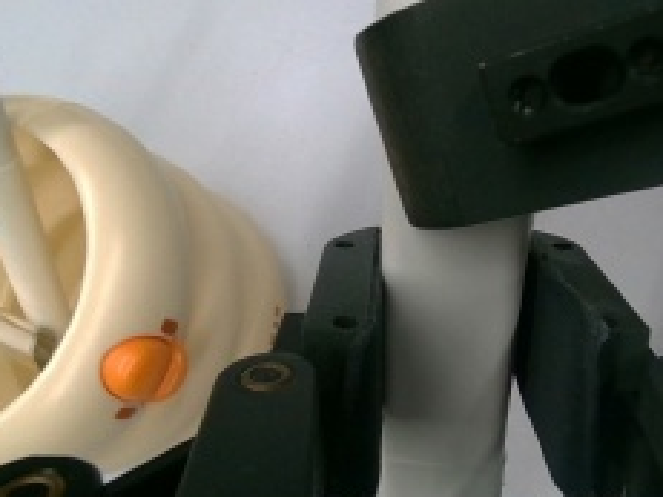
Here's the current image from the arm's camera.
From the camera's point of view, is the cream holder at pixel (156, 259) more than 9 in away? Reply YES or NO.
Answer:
NO
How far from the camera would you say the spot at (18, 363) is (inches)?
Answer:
7.8 in
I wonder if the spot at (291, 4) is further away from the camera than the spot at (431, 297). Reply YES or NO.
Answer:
YES
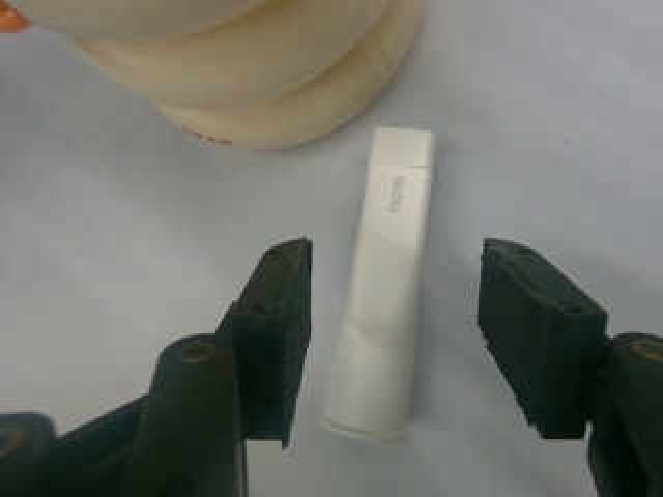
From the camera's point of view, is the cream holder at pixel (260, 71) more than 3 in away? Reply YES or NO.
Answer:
YES
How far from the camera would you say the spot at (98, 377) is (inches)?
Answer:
6.5 in
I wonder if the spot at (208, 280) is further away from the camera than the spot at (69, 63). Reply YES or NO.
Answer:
NO
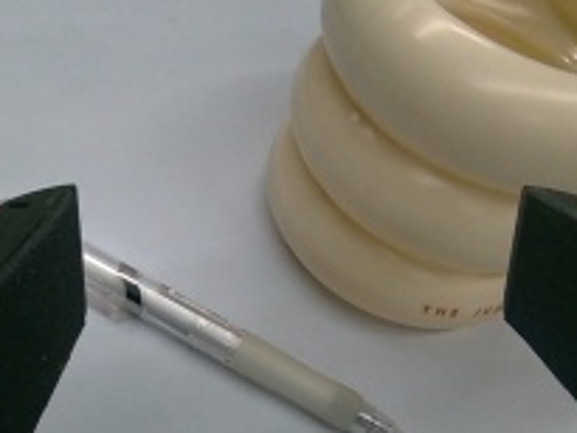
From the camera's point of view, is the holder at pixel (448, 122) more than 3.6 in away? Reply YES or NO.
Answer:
YES
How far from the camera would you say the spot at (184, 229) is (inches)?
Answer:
8.1 in
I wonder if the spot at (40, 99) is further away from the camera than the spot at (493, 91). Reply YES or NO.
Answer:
YES
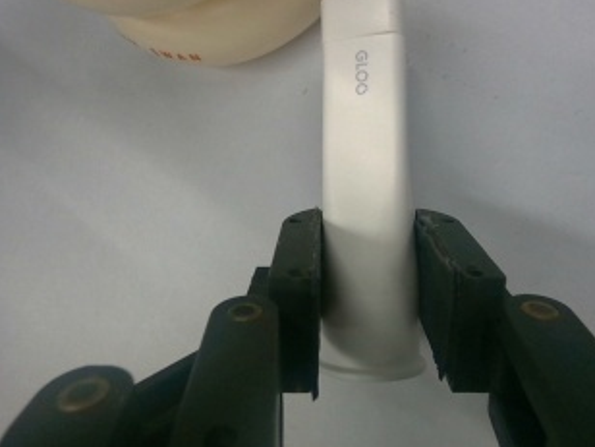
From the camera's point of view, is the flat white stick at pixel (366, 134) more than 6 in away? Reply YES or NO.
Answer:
NO
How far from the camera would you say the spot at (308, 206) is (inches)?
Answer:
5.2 in
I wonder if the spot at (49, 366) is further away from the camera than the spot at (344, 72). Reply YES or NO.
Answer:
YES
